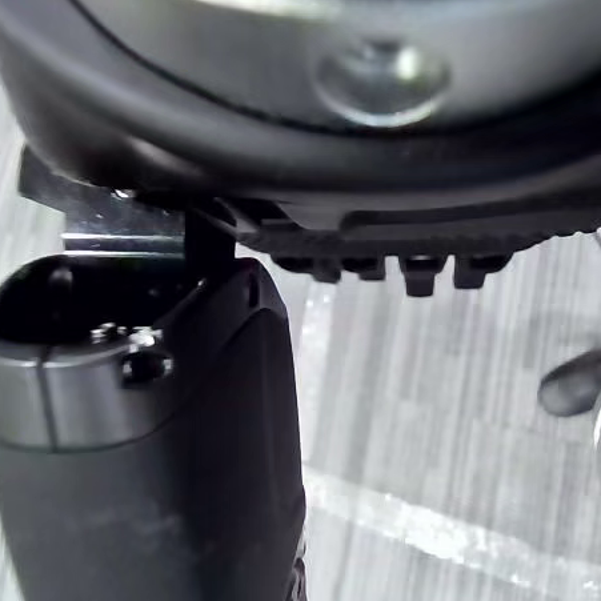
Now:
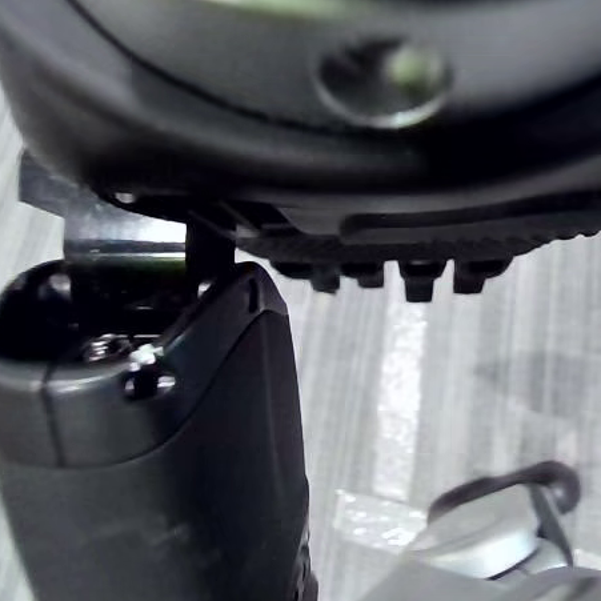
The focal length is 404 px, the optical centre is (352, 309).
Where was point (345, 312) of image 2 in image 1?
hidden
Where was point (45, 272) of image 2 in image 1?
on the gripper
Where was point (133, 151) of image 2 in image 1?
on the gripper
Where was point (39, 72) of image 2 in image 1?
on the gripper
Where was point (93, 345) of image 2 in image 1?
on the gripper
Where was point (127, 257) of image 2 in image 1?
moved
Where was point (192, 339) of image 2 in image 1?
on the gripper
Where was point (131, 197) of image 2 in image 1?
on the gripper
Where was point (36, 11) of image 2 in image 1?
on the gripper
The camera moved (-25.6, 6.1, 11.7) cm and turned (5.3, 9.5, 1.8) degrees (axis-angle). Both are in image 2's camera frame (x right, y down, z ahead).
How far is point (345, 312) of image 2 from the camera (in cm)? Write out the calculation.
Match in image 1: hidden, so can't triangulate
Depth by eye ≈ 60.4 cm
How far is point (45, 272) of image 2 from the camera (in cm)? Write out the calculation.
Match in image 1: it moves with the camera, so can't triangulate
Depth by eye ≈ 6.0 cm
